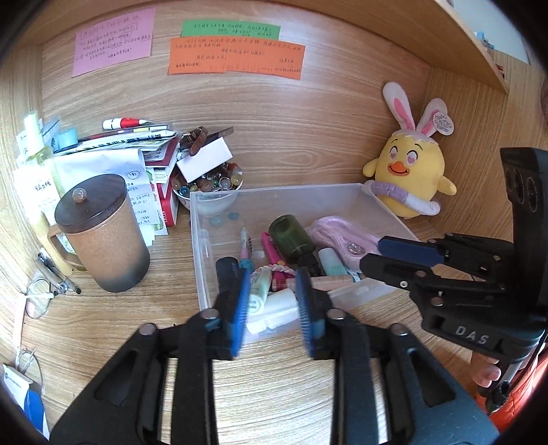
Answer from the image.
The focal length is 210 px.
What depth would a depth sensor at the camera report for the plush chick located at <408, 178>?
Relative to the camera, the plush chick located at <408, 178> sits at a depth of 31.6 centimeters.

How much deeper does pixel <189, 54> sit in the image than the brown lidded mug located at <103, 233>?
With the brown lidded mug located at <103, 233> set to zero depth, pixel <189, 54> sits at 7.1 centimeters.

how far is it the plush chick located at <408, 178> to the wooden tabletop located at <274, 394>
As the crow flies, the plush chick located at <408, 178> to the wooden tabletop located at <274, 394> is 37.5 centimeters.

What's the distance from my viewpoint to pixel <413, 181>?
The distance from the camera to pixel <413, 181> is 31.0 centimeters.

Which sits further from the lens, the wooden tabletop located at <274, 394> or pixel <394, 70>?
Between pixel <394, 70> and the wooden tabletop located at <274, 394>, the more distant from the lens is pixel <394, 70>.

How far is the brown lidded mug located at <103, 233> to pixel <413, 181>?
The straight-line distance between the brown lidded mug located at <103, 233> and pixel <413, 181> is 44.0 centimeters.

